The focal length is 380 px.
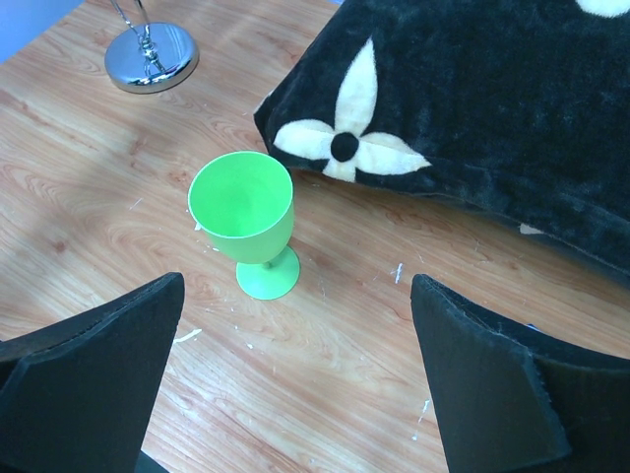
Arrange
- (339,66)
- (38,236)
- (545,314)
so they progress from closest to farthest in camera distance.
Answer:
(339,66), (545,314), (38,236)

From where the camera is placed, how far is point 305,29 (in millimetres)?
649

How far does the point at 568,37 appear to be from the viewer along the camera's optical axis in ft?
0.938

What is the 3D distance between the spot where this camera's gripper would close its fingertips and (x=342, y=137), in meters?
0.254

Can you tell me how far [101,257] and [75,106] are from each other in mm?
274

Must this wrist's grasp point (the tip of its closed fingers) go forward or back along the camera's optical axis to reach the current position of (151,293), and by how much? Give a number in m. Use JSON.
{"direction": "back", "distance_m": 0.029}

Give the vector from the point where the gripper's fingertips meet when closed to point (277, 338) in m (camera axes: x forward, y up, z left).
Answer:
(0.268, -0.094, 0.032)

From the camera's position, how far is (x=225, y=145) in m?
0.541

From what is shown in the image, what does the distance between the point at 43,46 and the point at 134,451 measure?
776 millimetres

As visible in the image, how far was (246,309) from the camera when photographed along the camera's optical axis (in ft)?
1.420

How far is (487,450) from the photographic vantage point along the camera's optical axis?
0.086 meters

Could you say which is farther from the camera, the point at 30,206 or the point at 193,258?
the point at 30,206

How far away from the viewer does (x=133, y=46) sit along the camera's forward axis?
2.009 feet

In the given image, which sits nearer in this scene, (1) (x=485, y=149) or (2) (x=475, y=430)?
(2) (x=475, y=430)

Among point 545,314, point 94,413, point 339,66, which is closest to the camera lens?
point 94,413

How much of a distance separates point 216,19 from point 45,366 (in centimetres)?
72.9

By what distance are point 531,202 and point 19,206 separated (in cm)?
60.5

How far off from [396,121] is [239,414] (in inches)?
12.76

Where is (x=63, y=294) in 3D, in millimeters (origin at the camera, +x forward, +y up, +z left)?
(447, -71, 293)

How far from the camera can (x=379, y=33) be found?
1.142ft

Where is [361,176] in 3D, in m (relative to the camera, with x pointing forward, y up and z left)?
(0.369, 0.055, -0.048)

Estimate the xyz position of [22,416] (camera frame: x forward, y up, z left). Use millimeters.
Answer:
(67, -32, 51)

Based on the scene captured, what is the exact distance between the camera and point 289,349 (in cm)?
41.2

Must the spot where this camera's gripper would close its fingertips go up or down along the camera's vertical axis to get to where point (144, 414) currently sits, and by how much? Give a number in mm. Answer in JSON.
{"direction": "down", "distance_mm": 36}

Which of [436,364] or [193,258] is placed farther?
[193,258]

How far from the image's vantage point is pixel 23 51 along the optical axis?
2.116 ft

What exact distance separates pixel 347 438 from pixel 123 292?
297mm
